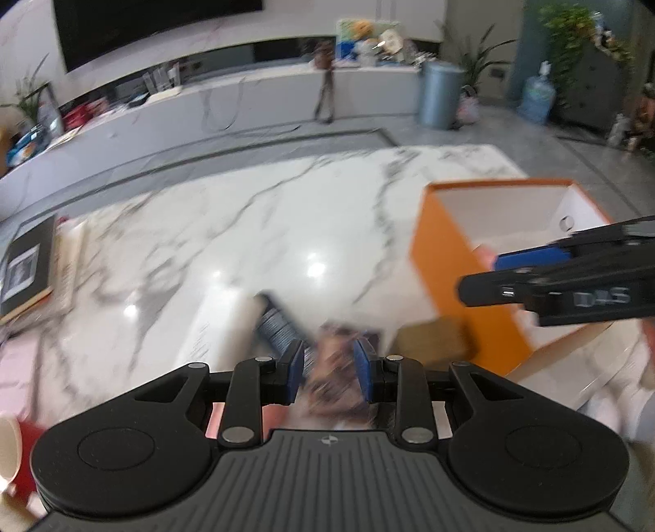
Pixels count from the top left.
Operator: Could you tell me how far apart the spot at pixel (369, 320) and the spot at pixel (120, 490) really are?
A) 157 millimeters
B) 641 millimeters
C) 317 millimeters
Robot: C
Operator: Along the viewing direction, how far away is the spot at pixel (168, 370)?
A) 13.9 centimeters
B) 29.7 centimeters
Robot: B
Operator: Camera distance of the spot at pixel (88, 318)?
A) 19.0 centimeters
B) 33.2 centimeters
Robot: B
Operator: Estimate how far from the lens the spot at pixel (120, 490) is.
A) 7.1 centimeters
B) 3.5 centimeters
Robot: B
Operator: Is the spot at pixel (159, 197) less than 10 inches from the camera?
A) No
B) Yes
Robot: A
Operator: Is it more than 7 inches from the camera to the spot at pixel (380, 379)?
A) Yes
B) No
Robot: B
